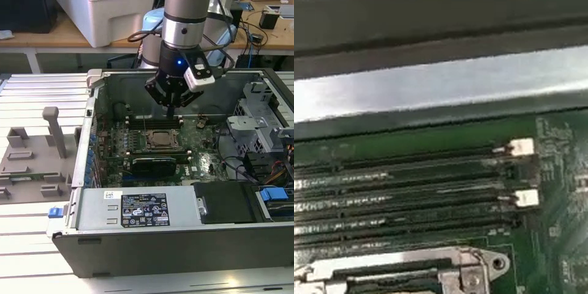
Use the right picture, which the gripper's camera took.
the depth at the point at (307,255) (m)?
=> About 0.23 meters.
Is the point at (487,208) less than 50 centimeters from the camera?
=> Yes.
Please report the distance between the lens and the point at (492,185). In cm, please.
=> About 23 centimeters.
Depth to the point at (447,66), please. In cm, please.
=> About 8 centimeters.
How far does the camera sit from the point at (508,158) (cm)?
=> About 23 centimeters.
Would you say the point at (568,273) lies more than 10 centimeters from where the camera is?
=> Yes.
